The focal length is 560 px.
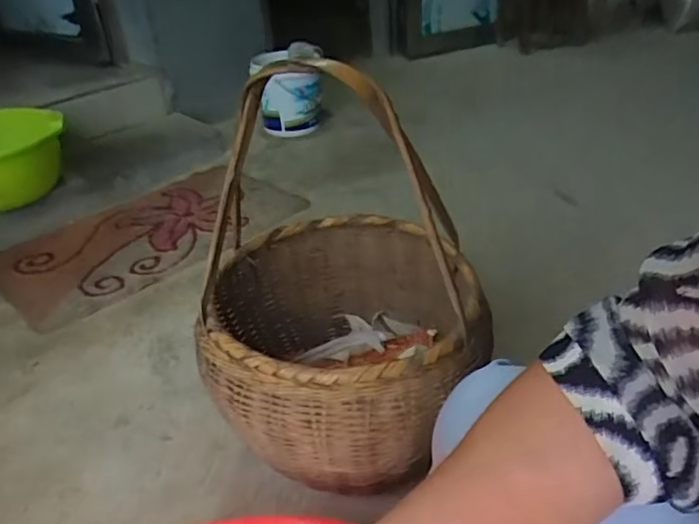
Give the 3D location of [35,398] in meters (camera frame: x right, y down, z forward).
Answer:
(-0.600, 0.261, 1.074)

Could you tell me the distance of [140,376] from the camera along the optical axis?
110.7 centimetres

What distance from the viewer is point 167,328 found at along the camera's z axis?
1236 millimetres

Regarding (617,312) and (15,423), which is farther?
(15,423)

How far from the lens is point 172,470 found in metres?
0.91

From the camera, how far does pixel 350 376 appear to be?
24.88 inches

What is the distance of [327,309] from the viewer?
41.76 inches

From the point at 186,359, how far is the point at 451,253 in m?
0.58

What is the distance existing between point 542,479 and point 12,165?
162.4 cm

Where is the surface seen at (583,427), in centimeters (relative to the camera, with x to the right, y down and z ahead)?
(12.5, 8.9, 30.0)

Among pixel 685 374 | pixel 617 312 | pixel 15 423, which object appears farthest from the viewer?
pixel 15 423

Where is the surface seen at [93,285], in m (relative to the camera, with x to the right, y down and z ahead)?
(-0.628, 0.057, 1.377)

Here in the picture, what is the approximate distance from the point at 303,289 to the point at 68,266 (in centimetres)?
73.0

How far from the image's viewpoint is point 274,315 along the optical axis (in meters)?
1.01

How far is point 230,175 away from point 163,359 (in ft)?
1.98

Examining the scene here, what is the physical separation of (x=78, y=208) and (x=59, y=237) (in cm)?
10.8

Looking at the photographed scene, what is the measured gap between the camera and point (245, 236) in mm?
1682

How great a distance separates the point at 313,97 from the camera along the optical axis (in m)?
2.25

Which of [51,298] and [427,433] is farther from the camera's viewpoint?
[51,298]

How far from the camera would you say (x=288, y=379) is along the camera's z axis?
0.65m

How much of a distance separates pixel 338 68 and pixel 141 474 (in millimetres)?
709

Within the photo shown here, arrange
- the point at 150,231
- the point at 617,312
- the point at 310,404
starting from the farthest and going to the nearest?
the point at 150,231 > the point at 310,404 > the point at 617,312

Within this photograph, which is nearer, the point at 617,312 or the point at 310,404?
the point at 617,312
